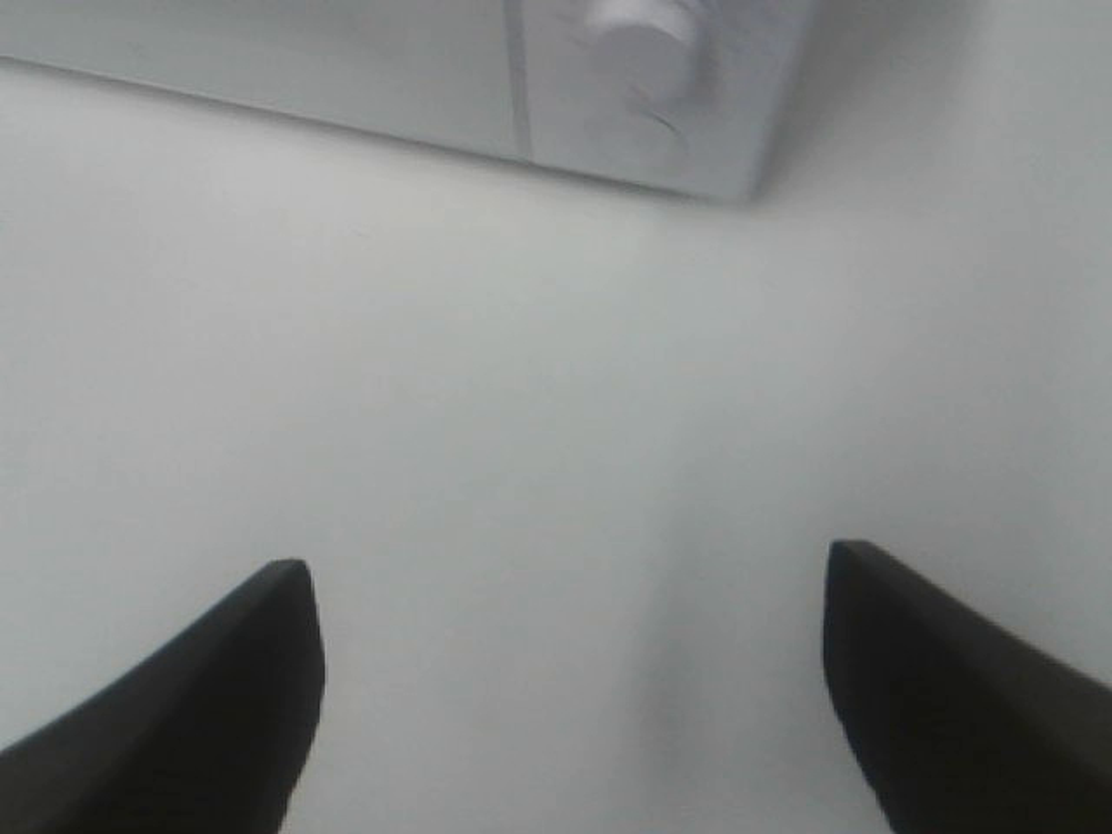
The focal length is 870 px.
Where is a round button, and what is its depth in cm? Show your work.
Location: (647, 42)
Edges: (593, 51), (701, 51)
Size in pixels = 701 - 593 = 108 px
Real size: about 3.5 cm
Depth = focal length * real size / size in pixels = 870 * 3.5 / 108 = 28.2 cm
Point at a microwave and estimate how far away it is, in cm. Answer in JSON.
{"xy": [657, 94], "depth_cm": 28.9}
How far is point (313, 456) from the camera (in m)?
0.340
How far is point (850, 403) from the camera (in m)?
0.345
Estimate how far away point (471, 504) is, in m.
0.331
